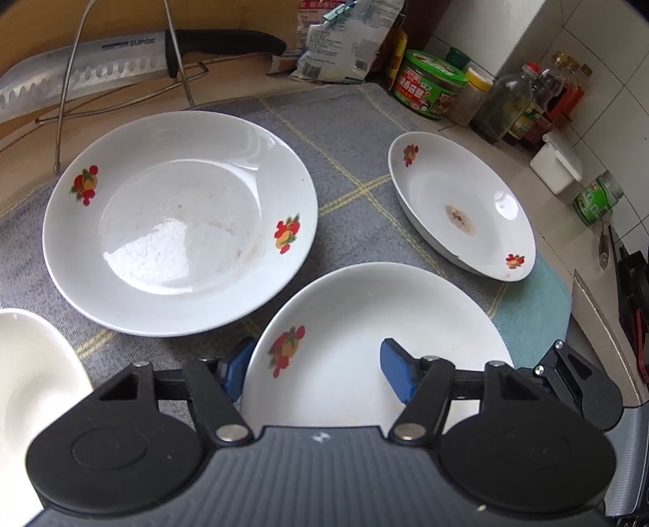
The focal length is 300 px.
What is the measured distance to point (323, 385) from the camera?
0.15m

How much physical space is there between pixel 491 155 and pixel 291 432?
51.3 cm

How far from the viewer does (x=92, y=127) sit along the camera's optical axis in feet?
0.68

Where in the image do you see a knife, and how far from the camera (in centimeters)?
(102, 69), 15.2 centimeters

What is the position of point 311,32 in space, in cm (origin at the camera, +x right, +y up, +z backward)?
(-1.2, 29.7, -28.6)

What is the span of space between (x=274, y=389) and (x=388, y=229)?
162 millimetres

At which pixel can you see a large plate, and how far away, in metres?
(179,219), 0.188 metres

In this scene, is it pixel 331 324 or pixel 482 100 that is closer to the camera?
pixel 331 324

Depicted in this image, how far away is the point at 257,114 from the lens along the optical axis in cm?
27.5

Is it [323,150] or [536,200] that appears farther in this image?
[536,200]

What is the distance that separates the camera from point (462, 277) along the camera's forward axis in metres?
0.25

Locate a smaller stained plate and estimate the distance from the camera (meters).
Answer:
[463,203], 0.295 meters

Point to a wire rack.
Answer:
[67, 81]

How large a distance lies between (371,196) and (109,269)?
8.45 inches

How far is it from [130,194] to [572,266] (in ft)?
1.83

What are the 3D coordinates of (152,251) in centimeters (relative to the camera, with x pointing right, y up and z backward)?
(-10.8, 1.4, -17.2)

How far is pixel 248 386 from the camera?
0.12 m

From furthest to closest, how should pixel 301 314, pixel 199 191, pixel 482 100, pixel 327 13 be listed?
pixel 482 100, pixel 327 13, pixel 199 191, pixel 301 314

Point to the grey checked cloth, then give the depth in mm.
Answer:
[345, 134], 298 mm

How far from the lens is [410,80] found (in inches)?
14.23

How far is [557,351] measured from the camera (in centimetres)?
17.2

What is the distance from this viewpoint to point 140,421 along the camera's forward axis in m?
0.06
